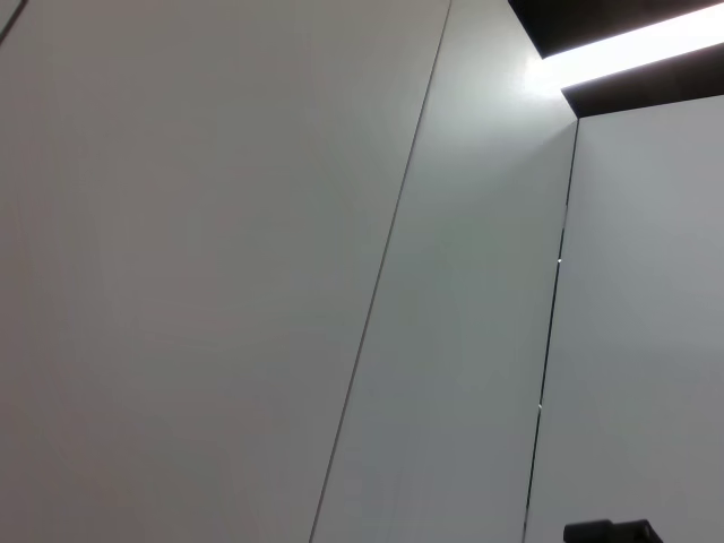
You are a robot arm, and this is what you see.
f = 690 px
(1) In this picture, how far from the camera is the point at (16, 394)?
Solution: 16.2 inches
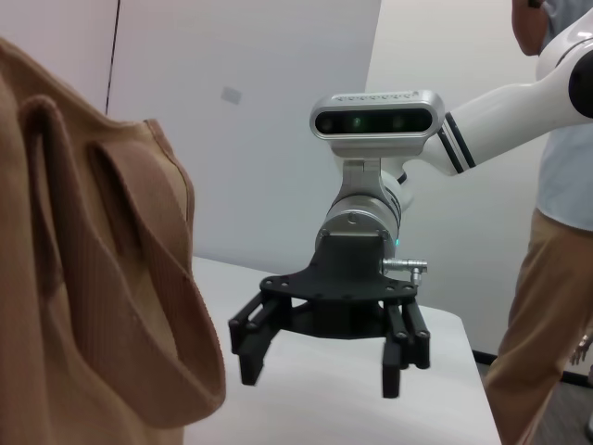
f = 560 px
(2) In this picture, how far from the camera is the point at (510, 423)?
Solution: 49.1 inches
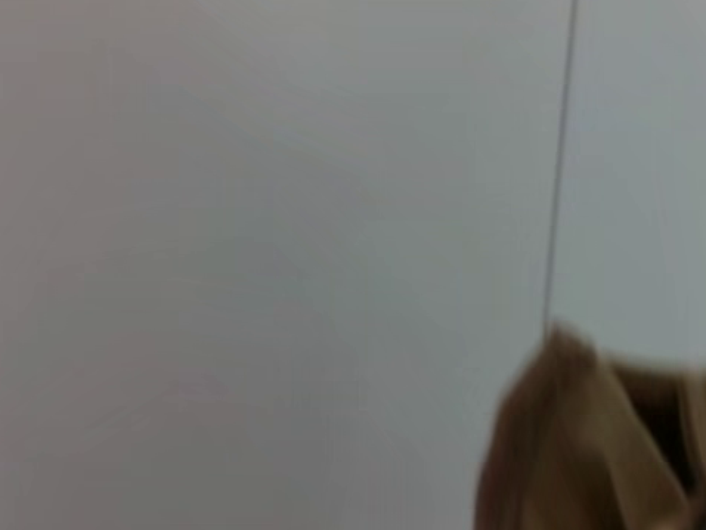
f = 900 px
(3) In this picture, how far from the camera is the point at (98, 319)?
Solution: 16.8 inches
